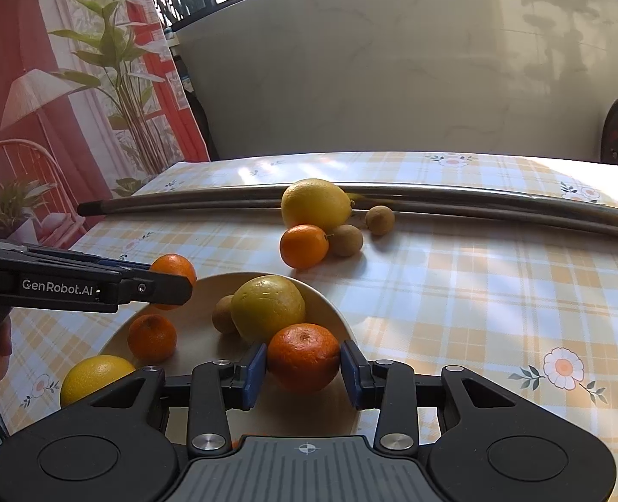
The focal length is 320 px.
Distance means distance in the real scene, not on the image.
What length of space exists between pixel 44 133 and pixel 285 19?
1.11 meters

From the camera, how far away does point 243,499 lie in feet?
0.13

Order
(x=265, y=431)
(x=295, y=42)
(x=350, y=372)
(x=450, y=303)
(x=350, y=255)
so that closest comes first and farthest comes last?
(x=350, y=372)
(x=265, y=431)
(x=450, y=303)
(x=350, y=255)
(x=295, y=42)

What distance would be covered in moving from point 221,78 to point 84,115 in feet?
3.19

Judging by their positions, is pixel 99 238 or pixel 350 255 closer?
pixel 350 255

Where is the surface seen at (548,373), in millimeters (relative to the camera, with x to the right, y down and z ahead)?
(145, 70, 142)

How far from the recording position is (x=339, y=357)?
13.5 centimetres

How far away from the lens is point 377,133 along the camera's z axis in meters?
1.38

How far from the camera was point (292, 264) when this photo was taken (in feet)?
0.87

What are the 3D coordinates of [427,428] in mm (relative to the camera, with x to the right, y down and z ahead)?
(62, 90, 138)

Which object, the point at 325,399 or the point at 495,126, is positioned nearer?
the point at 325,399

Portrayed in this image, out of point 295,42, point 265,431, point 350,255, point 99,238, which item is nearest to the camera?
point 265,431

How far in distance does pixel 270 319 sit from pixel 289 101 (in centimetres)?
149.7

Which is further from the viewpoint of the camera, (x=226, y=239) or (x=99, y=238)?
(x=99, y=238)

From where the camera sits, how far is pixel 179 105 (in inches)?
37.91

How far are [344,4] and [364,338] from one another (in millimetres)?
1401

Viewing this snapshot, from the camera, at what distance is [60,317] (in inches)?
11.87

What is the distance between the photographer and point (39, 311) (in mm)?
327

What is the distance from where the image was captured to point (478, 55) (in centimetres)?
97.5

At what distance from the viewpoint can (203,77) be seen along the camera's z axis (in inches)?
60.13

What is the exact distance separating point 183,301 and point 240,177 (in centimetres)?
33.8

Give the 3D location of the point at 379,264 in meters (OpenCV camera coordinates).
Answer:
(0.058, 0.011, 0.257)

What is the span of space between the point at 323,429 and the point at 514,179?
0.34m
